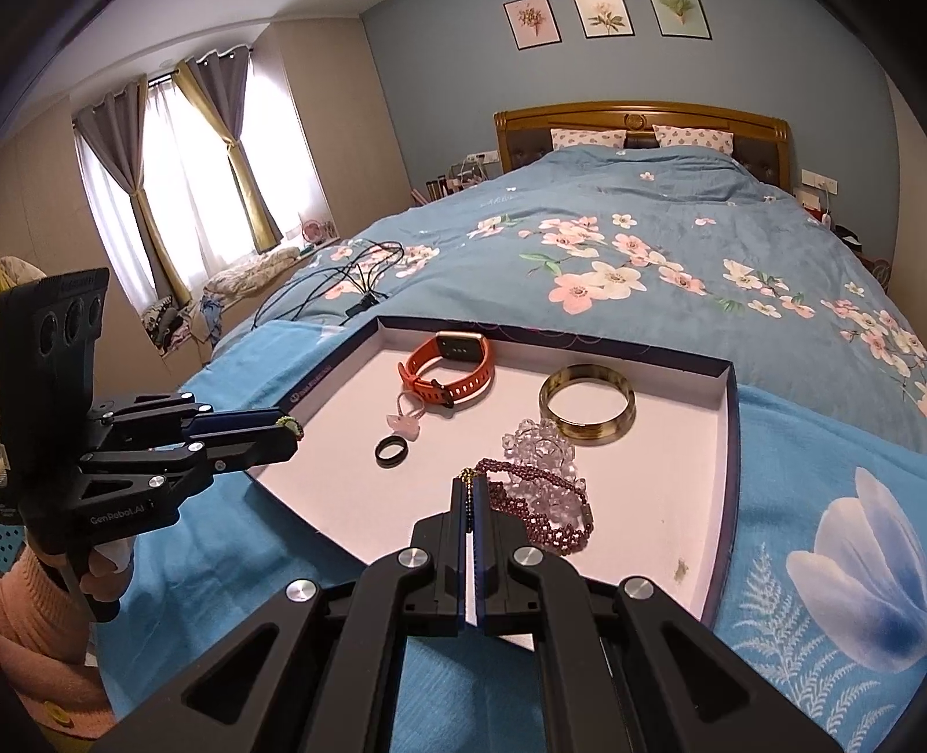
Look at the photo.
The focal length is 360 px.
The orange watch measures 2.6 inches across.
